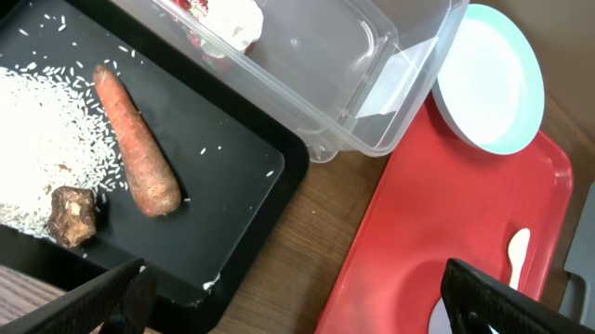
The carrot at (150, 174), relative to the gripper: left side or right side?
Confirmed: left.
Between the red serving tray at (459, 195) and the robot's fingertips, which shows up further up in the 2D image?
In the 2D image, the red serving tray at (459, 195) appears further up.
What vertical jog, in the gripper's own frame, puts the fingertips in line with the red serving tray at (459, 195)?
Move 126 mm down.
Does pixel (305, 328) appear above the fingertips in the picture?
No.
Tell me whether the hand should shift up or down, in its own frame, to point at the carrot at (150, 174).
It's down in the gripper's frame.
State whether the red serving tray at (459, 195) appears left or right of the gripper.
Right.
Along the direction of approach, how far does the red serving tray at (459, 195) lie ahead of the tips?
Looks like 255 mm.
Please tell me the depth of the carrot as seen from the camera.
227 mm or so.
